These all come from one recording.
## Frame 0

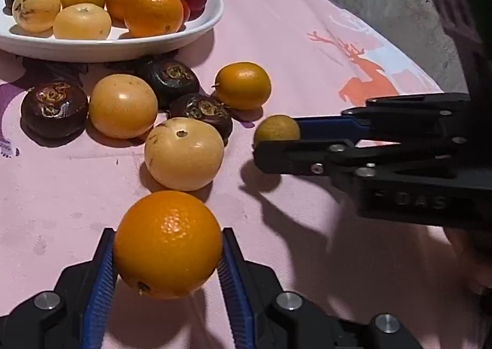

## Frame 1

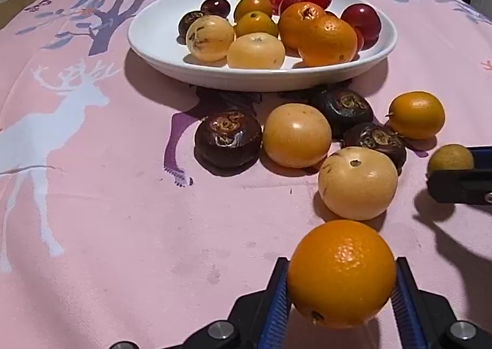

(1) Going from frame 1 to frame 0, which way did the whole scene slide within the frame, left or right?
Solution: left
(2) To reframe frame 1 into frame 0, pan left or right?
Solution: right
